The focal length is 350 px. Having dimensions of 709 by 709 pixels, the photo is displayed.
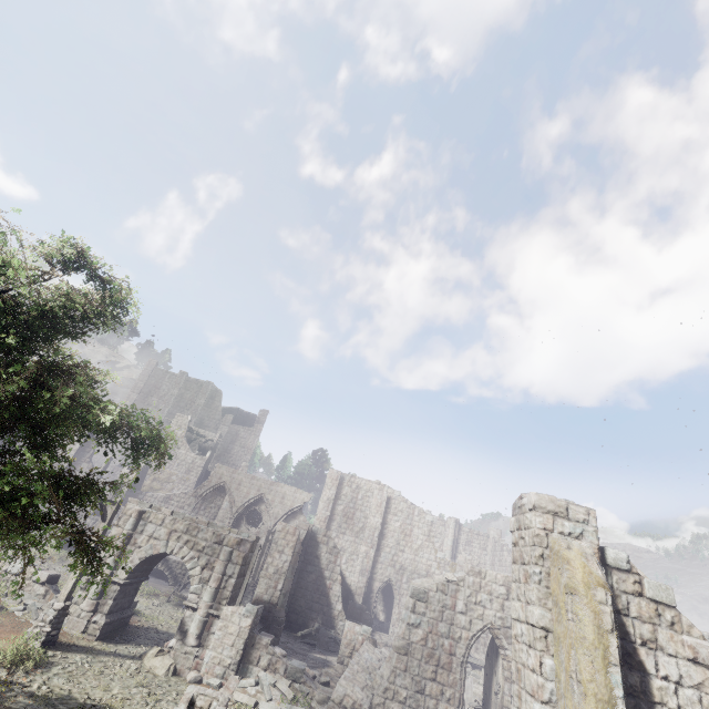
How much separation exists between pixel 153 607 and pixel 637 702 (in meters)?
23.3

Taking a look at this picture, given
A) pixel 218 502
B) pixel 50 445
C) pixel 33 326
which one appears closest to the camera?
pixel 33 326

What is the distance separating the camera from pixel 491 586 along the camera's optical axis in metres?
15.0

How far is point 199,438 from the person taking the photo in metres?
48.0

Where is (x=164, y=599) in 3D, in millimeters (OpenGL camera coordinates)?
(-12025, -15531, -22438)

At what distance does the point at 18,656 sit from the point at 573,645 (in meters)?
15.2

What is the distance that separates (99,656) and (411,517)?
26.8 m

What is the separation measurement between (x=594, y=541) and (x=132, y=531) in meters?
17.5

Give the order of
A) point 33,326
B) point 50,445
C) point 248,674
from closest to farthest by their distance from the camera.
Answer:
point 33,326 → point 50,445 → point 248,674

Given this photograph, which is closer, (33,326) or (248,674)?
(33,326)

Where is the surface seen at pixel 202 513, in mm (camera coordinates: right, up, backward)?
(-14569, -15205, -33906)

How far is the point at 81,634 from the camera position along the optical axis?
1377 cm

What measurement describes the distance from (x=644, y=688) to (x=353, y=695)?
10.4 meters

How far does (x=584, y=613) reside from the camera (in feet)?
20.4

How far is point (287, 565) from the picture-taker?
1927 cm

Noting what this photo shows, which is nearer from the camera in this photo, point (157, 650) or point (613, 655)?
point (613, 655)

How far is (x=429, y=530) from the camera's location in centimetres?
3403

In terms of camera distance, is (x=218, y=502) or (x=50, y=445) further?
(x=218, y=502)

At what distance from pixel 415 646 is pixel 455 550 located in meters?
31.0

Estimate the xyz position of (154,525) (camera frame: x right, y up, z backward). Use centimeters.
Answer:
(-904, -774, -1603)

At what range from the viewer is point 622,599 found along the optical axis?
726 centimetres

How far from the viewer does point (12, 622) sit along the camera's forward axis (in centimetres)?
1297

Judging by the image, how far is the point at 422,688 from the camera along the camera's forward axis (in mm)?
13414
